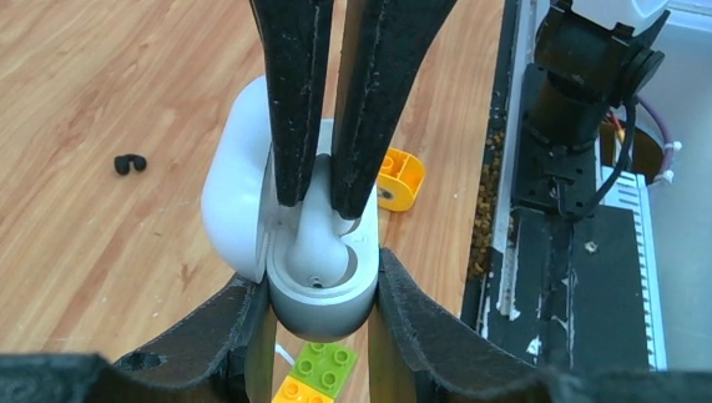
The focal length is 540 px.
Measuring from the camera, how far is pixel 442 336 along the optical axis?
8.8 centimetres

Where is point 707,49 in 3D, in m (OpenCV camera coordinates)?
(0.413, -0.179, 0.647)

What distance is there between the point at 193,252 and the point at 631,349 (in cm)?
32.9

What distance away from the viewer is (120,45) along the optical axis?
559 mm

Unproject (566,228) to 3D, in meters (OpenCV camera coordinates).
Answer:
(0.175, 0.023, 0.457)

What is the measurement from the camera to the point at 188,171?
0.46m

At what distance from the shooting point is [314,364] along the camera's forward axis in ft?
1.07

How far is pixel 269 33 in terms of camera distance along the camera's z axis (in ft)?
0.25

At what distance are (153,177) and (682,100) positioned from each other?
540 mm

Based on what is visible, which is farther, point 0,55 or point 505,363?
point 0,55

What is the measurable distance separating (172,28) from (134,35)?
0.139 feet

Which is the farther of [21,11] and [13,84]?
[21,11]

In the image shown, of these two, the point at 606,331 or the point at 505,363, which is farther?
the point at 606,331

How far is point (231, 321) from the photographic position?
0.296 ft

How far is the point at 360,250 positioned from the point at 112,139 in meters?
0.43

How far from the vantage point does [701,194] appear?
0.50 meters

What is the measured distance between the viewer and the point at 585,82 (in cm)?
43.1

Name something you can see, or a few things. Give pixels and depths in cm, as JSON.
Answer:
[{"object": "white earbud", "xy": [316, 241], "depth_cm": 10.9}, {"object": "white charging case", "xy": [326, 298], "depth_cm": 10.6}]
